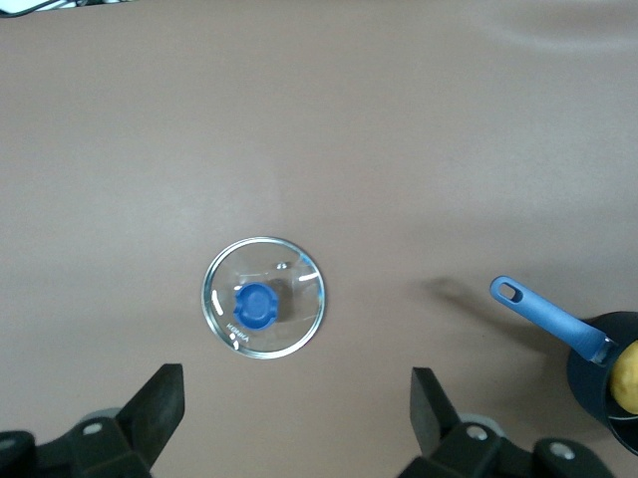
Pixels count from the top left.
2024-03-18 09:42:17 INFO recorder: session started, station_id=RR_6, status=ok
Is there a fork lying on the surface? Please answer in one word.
No
Distance of pixel [460, 202] from camera < 25 cm? (Y/N)
N.
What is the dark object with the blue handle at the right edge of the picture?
A small pan
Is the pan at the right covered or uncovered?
Uncovered
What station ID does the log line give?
RR_6
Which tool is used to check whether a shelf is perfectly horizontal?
A spirit level
